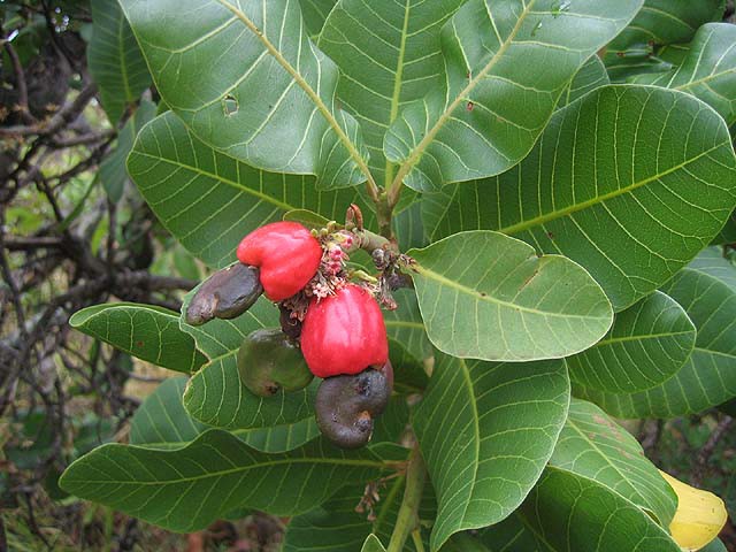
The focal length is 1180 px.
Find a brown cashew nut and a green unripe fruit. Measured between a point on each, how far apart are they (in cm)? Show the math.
Brown cashew nut: pixel (353, 405), depth: about 47.2 cm
Green unripe fruit: pixel (271, 363), depth: about 50.9 cm
Offset across the image: about 3.8 cm
Depth offset = 50.9 - 47.2 = 3.7 cm
Total distance = sqrt(offset across the image^2 + depth offset^2) = sqrt(3.8^2 + 3.7^2) = 5.3 cm
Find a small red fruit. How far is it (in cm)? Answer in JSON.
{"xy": [344, 334], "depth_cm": 47.0}
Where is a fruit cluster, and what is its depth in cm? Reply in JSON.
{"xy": [308, 324], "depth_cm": 47.9}
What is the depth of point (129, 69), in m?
0.84
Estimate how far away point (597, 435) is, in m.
0.56
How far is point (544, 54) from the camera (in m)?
0.51
